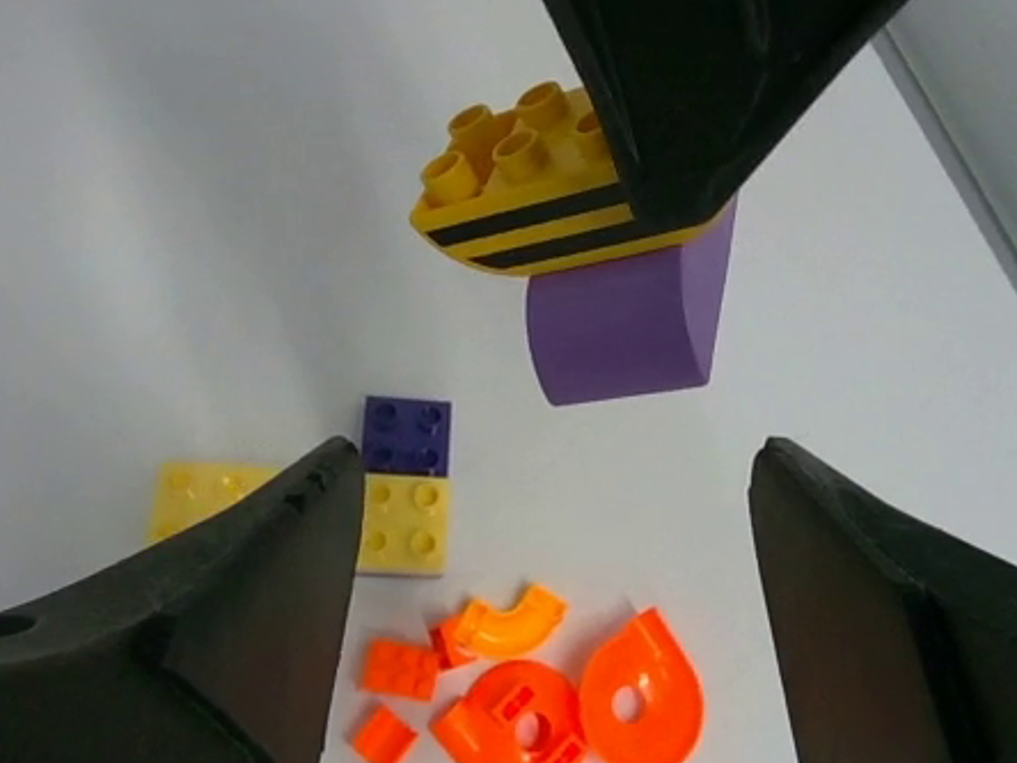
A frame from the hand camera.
[request] Determine the physical width of the purple brick near (406, 429).
(A) 3.1 centimeters
(B) 1.6 centimeters
[reply] (A)
[request] How far does the thin purple lego near (619, 326) sit from the yellow brick near (406, 509)?
(A) 17.2 centimeters
(B) 10.6 centimeters
(C) 6.6 centimeters
(D) 27.7 centimeters
[reply] (A)
[request] Depth check: which is nearer the camera, the thin purple lego near (619, 326) or the yellow brick near (406, 509)?
(A) the yellow brick
(B) the thin purple lego
[reply] (B)
